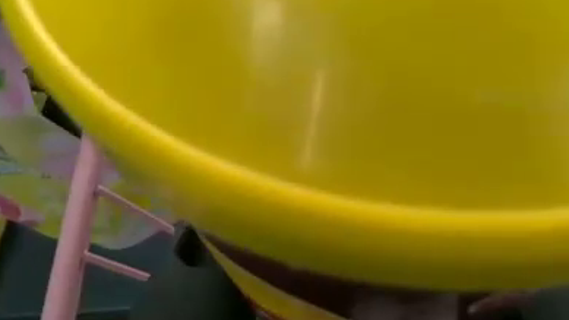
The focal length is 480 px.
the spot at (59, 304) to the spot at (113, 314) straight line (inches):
10.1
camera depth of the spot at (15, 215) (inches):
13.2
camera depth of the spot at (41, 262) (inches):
15.4
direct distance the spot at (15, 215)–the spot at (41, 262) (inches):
2.8
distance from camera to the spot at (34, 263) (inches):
15.4
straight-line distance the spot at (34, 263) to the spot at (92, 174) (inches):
11.5
